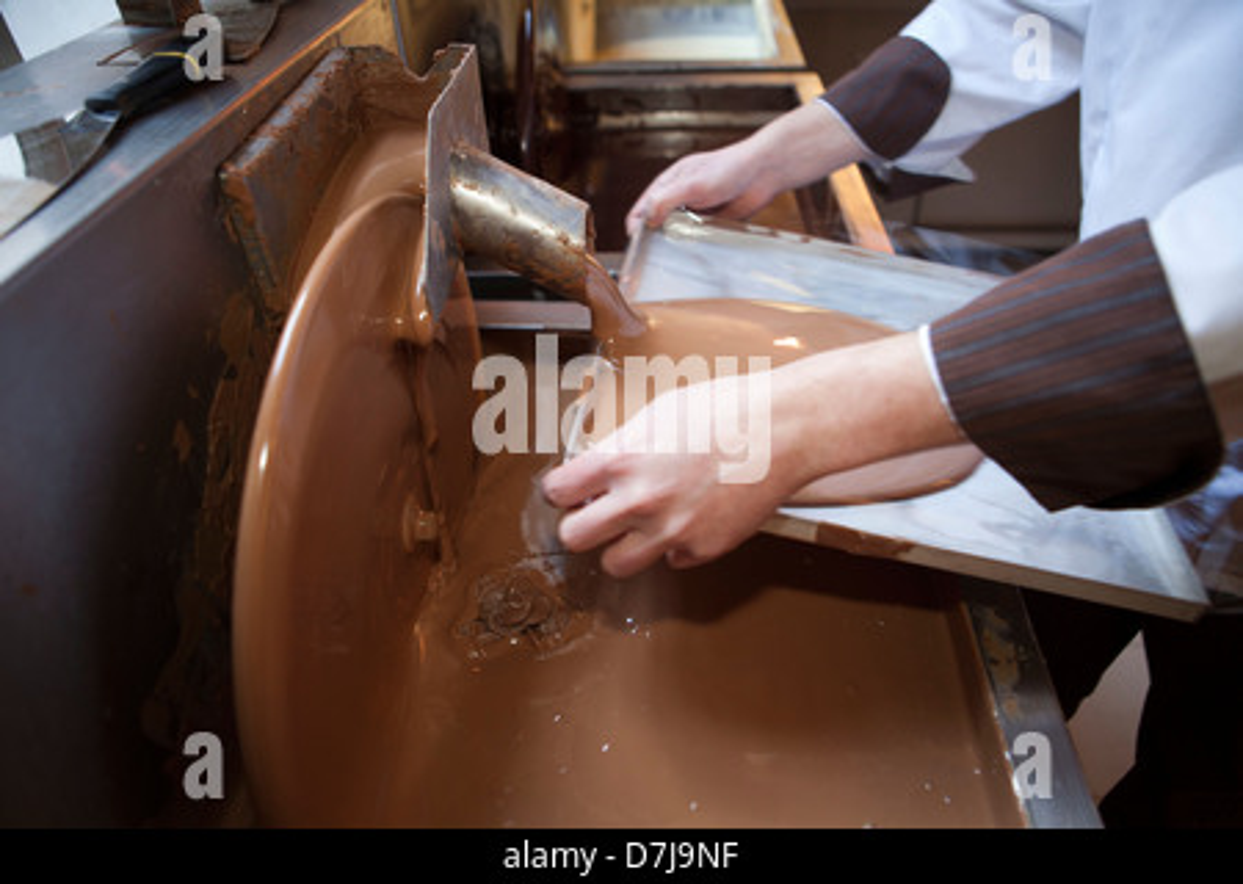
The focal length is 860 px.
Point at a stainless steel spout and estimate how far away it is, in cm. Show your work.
Pixel: (520, 222)
Opposite edges: (451, 167), (584, 274)
Size in pixels = √((584 - 451)² + (274 - 167)²) = 171 px
Real size ≈ 10.0 cm
Distance = focal length · real size / size in pixels = 860 · 10.0 / 171 = 50.3 cm
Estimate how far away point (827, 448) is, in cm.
42.7
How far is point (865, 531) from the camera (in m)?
0.459
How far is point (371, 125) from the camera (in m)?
0.532
